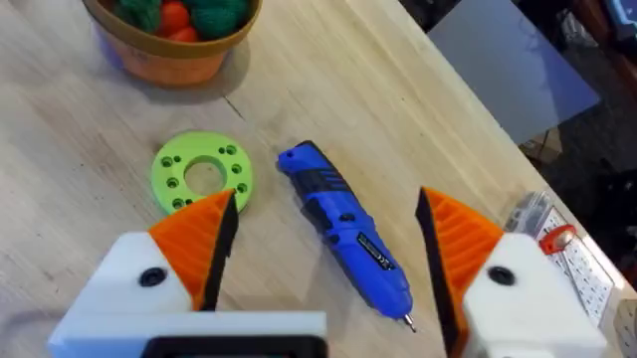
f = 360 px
Question: Is the breadth of the blue screwdriver smaller than 9 centimetres? Yes or no?
Answer: Yes

Question: Measure the blue screwdriver for me, longest side.
Answer: ~20.3 centimetres

Question: how far away is the blue screwdriver from the camera in this shot
Answer: ~35.4 centimetres

